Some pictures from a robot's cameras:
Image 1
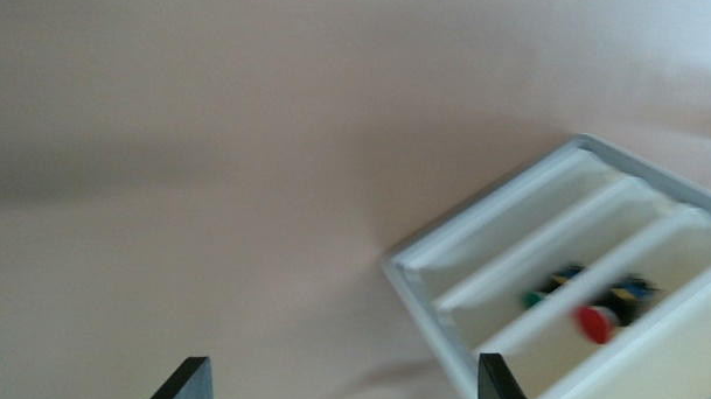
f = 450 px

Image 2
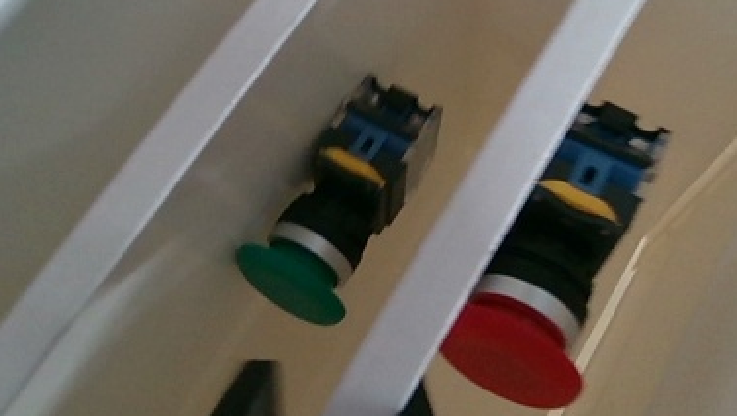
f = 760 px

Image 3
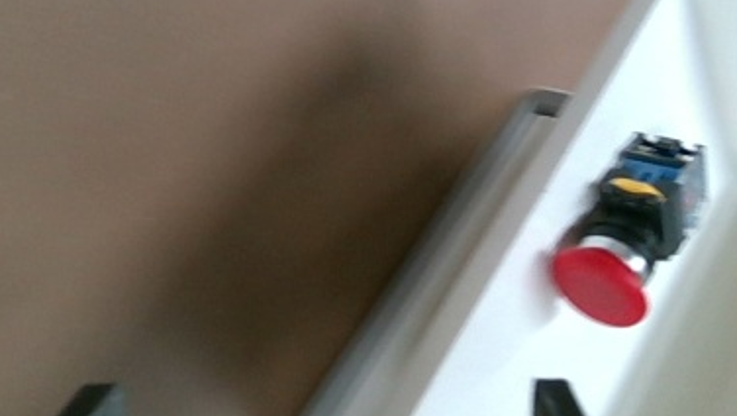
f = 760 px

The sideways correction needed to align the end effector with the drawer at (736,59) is 8 inches to the right.
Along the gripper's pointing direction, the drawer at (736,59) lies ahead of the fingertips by 9 inches.
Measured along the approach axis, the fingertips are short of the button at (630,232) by 6 inches.
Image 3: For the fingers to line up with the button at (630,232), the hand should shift 5 inches to the right.
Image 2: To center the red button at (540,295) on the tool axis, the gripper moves 2 inches to the right and 1 inch up.
